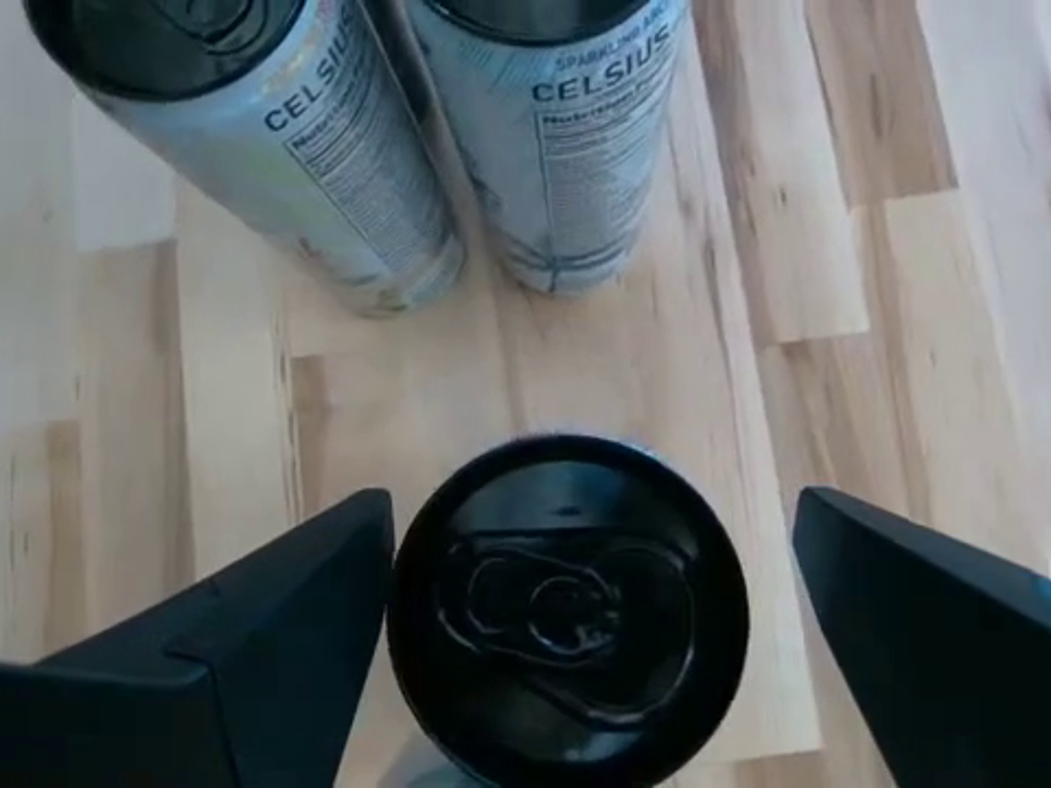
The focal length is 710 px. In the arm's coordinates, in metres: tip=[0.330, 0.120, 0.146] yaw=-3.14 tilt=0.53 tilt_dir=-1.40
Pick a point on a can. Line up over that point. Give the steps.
Can: at (248, 84)
Going straight down, the gripper lands at: (606, 515)
Gap right in the image ≈ -0.063 m
Gap up in the image ≈ 0.076 m
Image right, in the arm's axes = (cos(yaw), sin(yaw)) = (cos(-3.14), sin(-3.14)) = (-1.000, -0.002)
Image up, in the arm's axes = (-sin(yaw), cos(yaw)) = (0.002, -1.000)
Move = gap right × image right + gap up × image up = -0.063 × (-1.000, -0.002) + 0.076 × (0.002, -1.000) = (0.063, -0.076) m
Target = tip + move = (0.330, 0.120) + (0.063, -0.076) = (0.393, 0.044) m
Distance to move = √(0.063² + (-0.076)²) = 0.099 m
Already lined up (within 0.02 m)? 0.099 ≥ 0.02, so no
